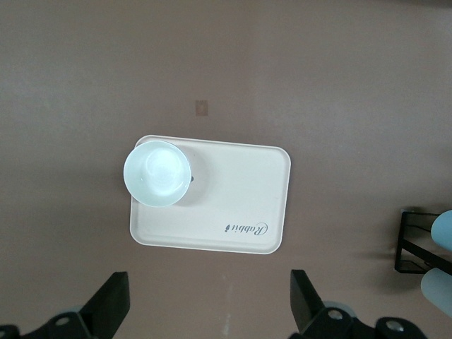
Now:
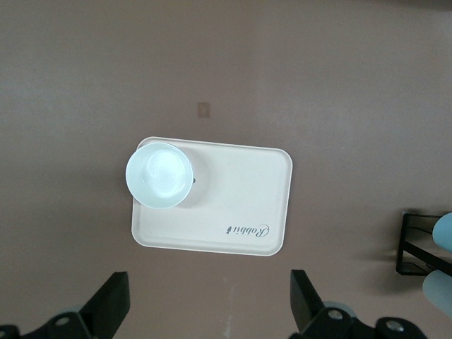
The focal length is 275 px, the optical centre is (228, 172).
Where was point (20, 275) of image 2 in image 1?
[19, 274]
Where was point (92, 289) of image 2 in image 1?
[90, 288]
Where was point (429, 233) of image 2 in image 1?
[428, 231]
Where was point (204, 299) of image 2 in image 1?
[202, 298]
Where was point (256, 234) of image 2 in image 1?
[255, 233]
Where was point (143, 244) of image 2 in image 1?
[141, 242]
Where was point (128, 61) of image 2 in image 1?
[125, 59]
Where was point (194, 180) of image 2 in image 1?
[192, 178]
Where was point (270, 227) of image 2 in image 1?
[269, 225]
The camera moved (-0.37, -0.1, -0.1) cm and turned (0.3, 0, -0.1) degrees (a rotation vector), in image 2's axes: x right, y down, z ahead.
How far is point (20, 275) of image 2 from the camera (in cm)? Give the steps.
In image 1: (19, 274)
Lens distortion: small
Corrected for the turn = (19, 274) rotated by (-0.3, 0, 0.1) degrees = (18, 275)
Shift in x = 18 - 20 = -2 px, too small to triangulate
Depth by eye: about 55.9 cm
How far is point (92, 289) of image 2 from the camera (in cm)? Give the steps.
In image 1: (90, 288)
Lens distortion: small
Corrected for the turn = (90, 288) rotated by (-0.3, 0, 0.1) degrees = (89, 289)
Shift in x = 89 - 92 = -3 px, too small to triangulate
Depth by eye: about 56.7 cm
